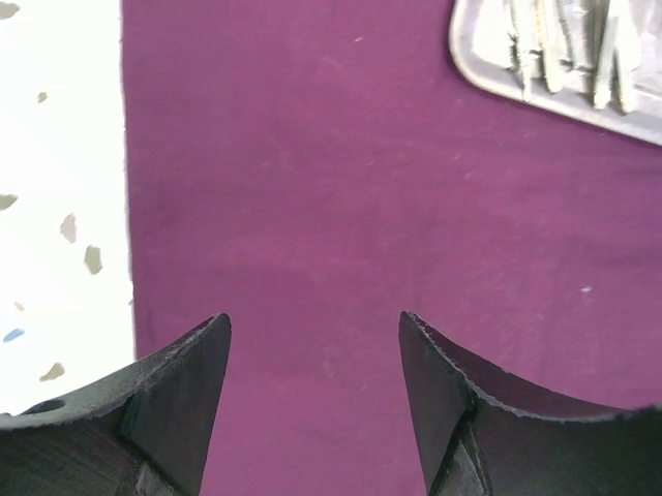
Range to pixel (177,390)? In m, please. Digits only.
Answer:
0.096
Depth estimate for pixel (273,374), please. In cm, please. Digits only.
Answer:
28.7
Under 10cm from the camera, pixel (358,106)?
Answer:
Nope.
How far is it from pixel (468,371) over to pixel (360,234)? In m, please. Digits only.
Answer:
0.192
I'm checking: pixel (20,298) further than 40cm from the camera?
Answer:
Nope.
